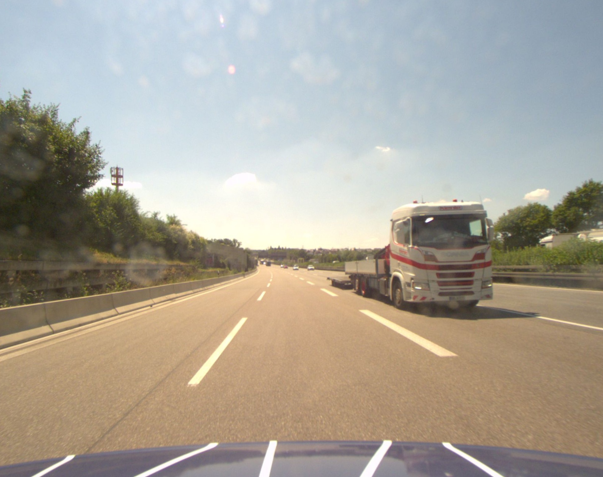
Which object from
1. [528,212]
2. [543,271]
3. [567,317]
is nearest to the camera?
[567,317]

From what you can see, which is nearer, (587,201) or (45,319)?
(45,319)

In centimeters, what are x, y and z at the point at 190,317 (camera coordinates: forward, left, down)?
(1126, 392, 276)

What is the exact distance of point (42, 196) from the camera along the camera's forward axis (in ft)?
39.4

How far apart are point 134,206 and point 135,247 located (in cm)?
257

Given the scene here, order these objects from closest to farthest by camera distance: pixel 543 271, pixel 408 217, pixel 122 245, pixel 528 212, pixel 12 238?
pixel 12 238
pixel 408 217
pixel 122 245
pixel 543 271
pixel 528 212

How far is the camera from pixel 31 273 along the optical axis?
949 cm

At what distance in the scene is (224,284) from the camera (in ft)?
111

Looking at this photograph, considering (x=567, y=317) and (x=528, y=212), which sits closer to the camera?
(x=567, y=317)

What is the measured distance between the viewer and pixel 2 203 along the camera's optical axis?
10.5 meters

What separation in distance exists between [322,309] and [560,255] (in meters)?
14.6

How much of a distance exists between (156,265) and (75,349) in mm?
13340

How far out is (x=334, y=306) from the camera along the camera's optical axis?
13770 mm

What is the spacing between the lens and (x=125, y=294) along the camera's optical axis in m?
12.6

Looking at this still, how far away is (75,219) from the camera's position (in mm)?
13898

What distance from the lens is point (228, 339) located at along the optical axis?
763 centimetres

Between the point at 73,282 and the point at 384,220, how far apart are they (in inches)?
459

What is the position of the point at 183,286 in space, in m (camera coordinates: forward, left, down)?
(20.11, 7.40, 3.00)

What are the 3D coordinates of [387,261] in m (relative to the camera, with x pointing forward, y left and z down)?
(12.73, -3.08, 0.90)

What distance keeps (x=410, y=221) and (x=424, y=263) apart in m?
1.59

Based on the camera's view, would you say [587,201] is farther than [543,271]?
Yes

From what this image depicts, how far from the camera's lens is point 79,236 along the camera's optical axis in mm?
14273

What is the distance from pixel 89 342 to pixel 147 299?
7.12m
